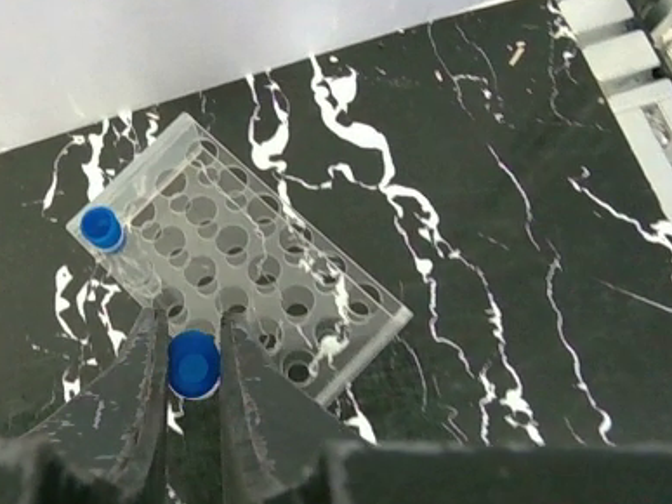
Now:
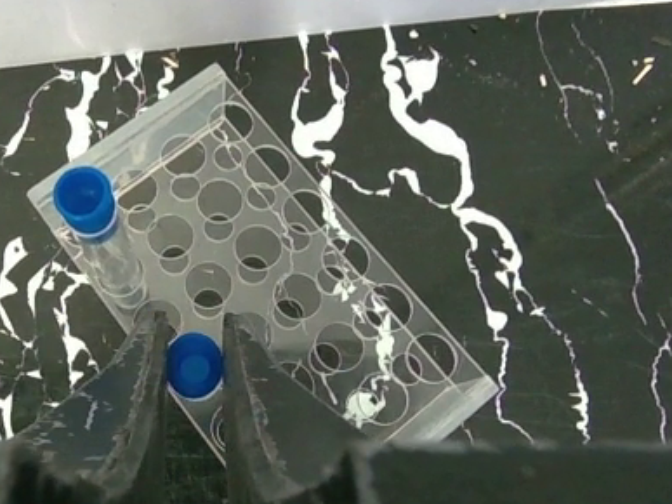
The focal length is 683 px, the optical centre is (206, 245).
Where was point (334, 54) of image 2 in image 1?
[274, 86]
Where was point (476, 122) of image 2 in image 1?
[391, 118]
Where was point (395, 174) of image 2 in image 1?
[333, 170]
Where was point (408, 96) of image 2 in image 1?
[336, 108]
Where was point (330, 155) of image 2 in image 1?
[282, 164]
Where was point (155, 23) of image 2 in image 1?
[136, 90]
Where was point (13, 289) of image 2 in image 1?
[66, 304]
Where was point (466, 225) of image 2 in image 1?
[392, 198]
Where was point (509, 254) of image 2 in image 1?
[428, 215]
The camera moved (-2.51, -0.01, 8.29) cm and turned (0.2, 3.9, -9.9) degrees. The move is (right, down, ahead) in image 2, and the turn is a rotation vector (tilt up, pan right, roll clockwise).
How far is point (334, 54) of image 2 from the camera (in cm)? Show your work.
In image 1: (274, 86)
Lens distortion: small
Without the rotation = (274, 86) rotated by (-0.2, -3.9, 9.9) degrees = (253, 99)
Parallax in x = 253 - 334 = -81 px
Pixels from centre = 253 - 206 = 47 px
Depth = (focal length · move right - pixels from centre · move ahead) / parallax = (683 · (-2.51) - 47 · 8.29) / (-81) = (-1714.33 - 389.63) / (-81) = -2103.96 / (-81) = 26.0 cm
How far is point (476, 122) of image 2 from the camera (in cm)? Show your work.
In image 1: (391, 118)
Lens distortion: small
Without the rotation = (391, 118) rotated by (-0.2, -3.9, 9.9) degrees = (360, 152)
Parallax in x = 360 - 476 = -116 px
Pixels from centre = 360 - 206 = 154 px
Depth = (focal length · move right - pixels from centre · move ahead) / parallax = (683 · (-2.51) - 154 · 8.29) / (-116) = (-1714.33 - 1276.66) / (-116) = -2990.99 / (-116) = 25.8 cm
